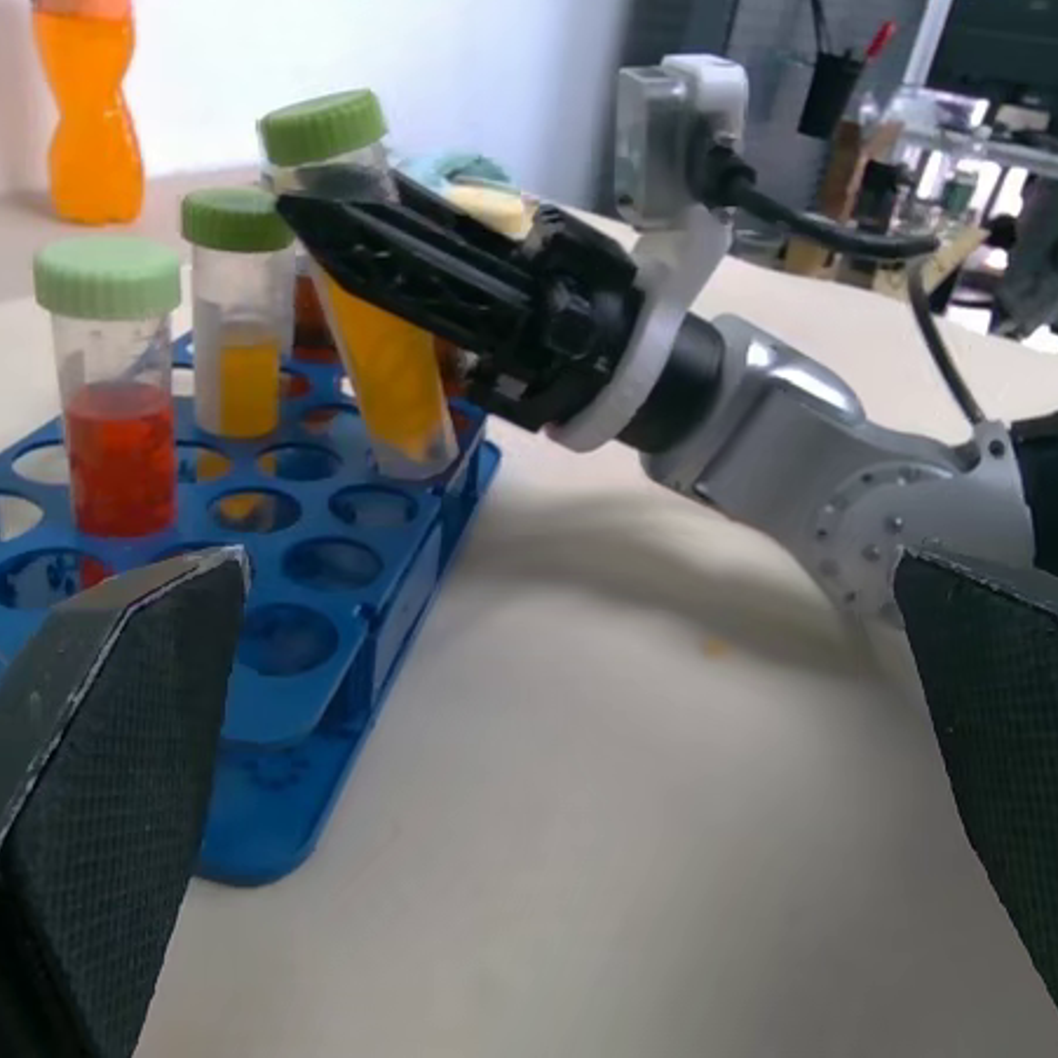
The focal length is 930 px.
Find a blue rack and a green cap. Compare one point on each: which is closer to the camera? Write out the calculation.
Blue rack: pixel (350, 547), depth ≈ 25.9 cm
Green cap: pixel (90, 277), depth ≈ 20.9 cm
Depths: 20.9 < 25.9
Answer: green cap
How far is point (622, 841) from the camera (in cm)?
23.0
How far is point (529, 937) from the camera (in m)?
0.20
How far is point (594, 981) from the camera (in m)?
0.20
